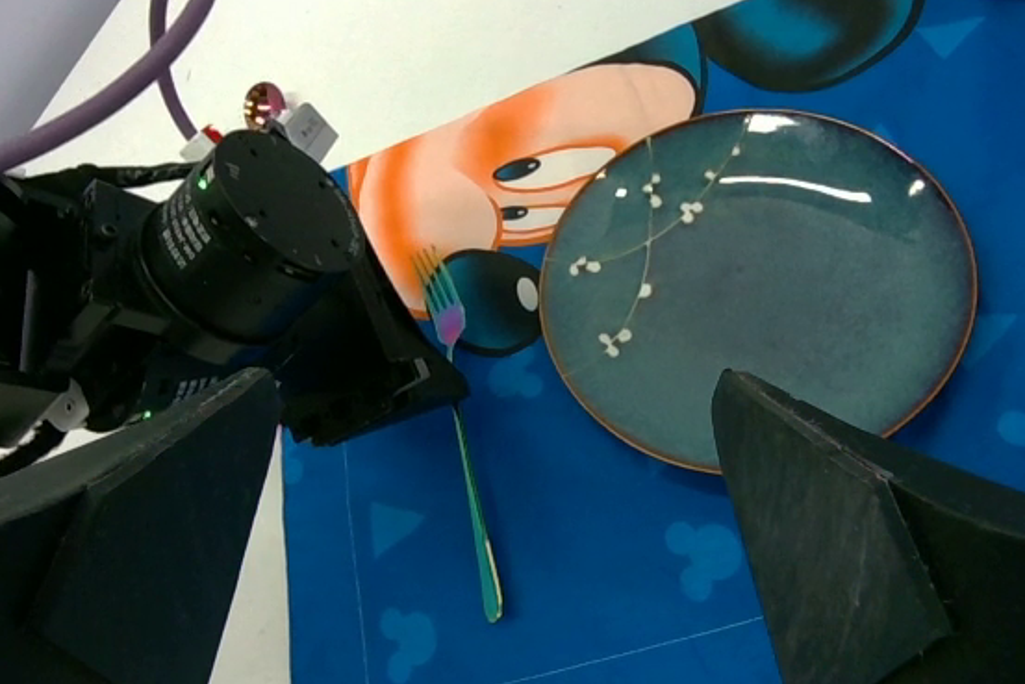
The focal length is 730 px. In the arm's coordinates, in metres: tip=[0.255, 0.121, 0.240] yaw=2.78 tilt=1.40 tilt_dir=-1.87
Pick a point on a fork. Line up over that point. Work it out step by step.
Fork: at (445, 306)
Where the gripper would land: (670, 567)
Error right in the picture: about -0.120 m
Error up in the picture: about 0.162 m
Picture right, in the arm's axes = (cos(yaw), sin(yaw)) = (cos(2.78), sin(2.78)) = (-0.935, 0.354)
Picture up, in the arm's axes = (-sin(yaw), cos(yaw)) = (-0.354, -0.935)
Move = error right * picture right + error up * picture up = -0.120 * (-0.935, 0.354) + 0.162 * (-0.354, -0.935) = (0.055, -0.194) m
Goal = tip + move = (0.255, 0.121) + (0.055, -0.194) = (0.310, -0.073) m
Length of the move = sqrt(0.055^2 + (-0.194)^2) = 0.202 m
Lined up to begin with (within 0.02 m)? 0.202 >= 0.02, so no
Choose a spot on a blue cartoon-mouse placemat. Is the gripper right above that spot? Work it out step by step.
Blue cartoon-mouse placemat: at (631, 627)
Where the gripper would land: (670, 567)
Error right in the picture: about -0.021 m
Error up in the picture: about -0.025 m
Picture right, in the arm's axes = (cos(yaw), sin(yaw)) = (cos(2.78), sin(2.78)) = (-0.935, 0.354)
Picture up, in the arm's axes = (-sin(yaw), cos(yaw)) = (-0.354, -0.935)
Move = error right * picture right + error up * picture up = -0.021 * (-0.935, 0.354) + (-0.025) * (-0.354, -0.935) = (0.028, 0.016) m
Goal = tip + move = (0.255, 0.121) + (0.028, 0.016) = (0.283, 0.137) m
Length of the move = sqrt(0.028^2 + 0.016^2) = 0.032 m
Lined up (within 0.02 m)? 0.032 >= 0.02, so no
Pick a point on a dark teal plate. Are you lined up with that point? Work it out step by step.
Dark teal plate: at (775, 245)
Where the gripper would land: (670, 567)
Error right in the picture: about 0.076 m
Error up in the picture: about 0.160 m
Picture right, in the arm's axes = (cos(yaw), sin(yaw)) = (cos(2.78), sin(2.78)) = (-0.935, 0.354)
Picture up, in the arm's axes = (-sin(yaw), cos(yaw)) = (-0.354, -0.935)
Move = error right * picture right + error up * picture up = 0.076 * (-0.935, 0.354) + 0.160 * (-0.354, -0.935) = (-0.128, -0.123) m
Goal = tip + move = (0.255, 0.121) + (-0.128, -0.123) = (0.127, -0.002) m
Length of the move = sqrt((-0.128)^2 + (-0.123)^2) = 0.178 m
Lined up (within 0.02 m)? 0.178 >= 0.02, so no
